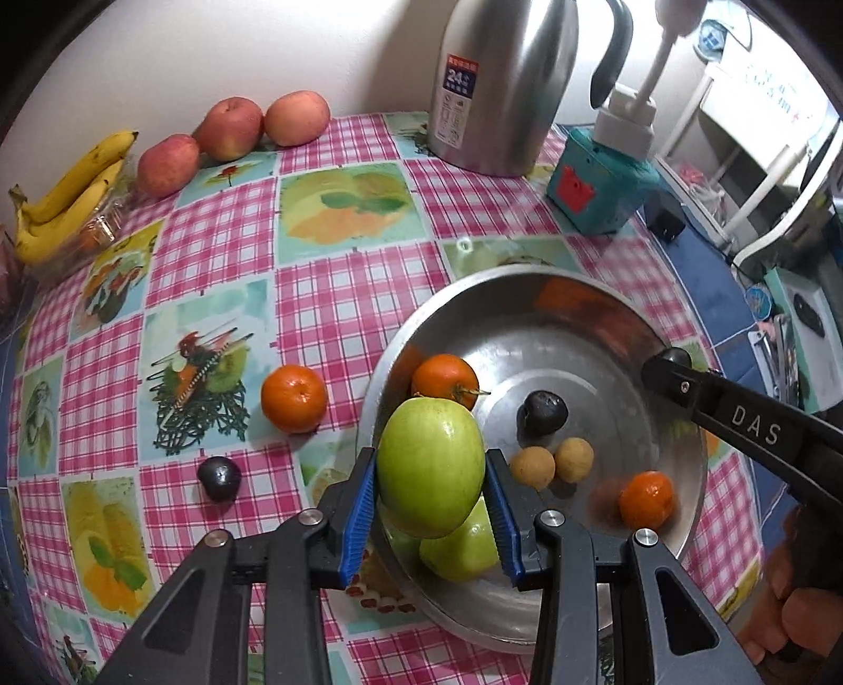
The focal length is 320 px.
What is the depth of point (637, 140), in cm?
16.1
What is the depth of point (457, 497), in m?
0.097
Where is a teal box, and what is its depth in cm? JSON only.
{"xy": [601, 185], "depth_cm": 20.8}
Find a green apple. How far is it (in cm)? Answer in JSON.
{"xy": [430, 467], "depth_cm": 9.7}
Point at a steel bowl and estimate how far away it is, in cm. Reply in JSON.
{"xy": [680, 448], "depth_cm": 17.7}
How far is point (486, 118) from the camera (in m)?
0.220
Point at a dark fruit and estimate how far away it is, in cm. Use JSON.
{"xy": [546, 412], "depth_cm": 17.3}
